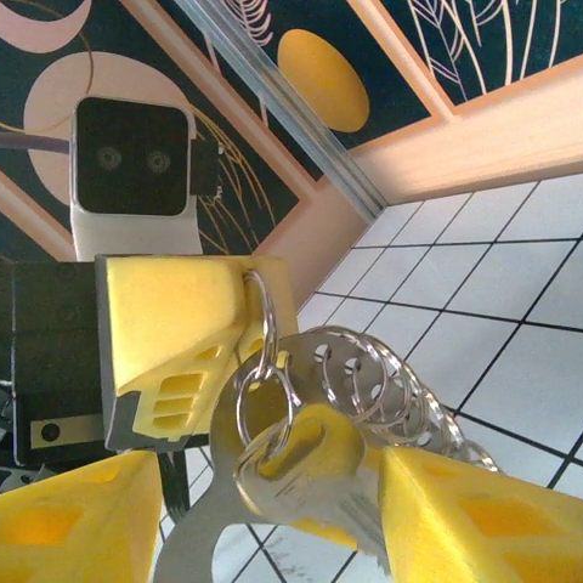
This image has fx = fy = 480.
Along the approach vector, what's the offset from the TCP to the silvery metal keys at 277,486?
Approximately 0.5cm.
